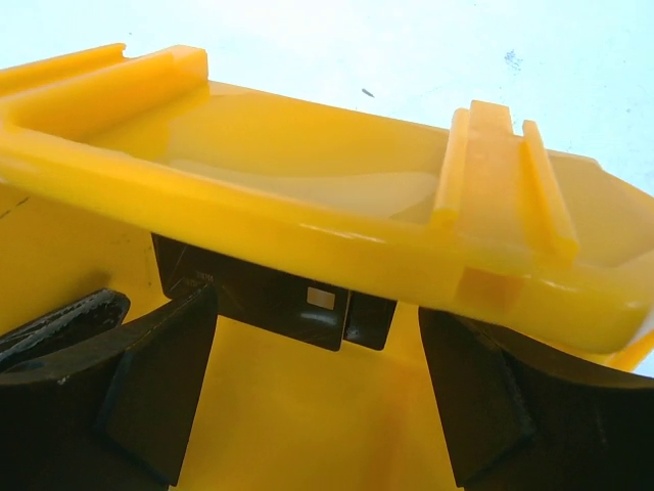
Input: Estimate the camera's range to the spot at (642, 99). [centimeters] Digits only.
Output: 34.1
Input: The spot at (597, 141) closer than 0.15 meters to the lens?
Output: no
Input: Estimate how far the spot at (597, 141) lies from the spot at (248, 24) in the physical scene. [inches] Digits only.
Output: 12.5
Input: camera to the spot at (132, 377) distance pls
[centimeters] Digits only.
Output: 8.4
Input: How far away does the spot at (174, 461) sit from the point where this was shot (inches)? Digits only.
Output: 4.3
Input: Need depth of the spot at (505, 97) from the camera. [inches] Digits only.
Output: 13.5
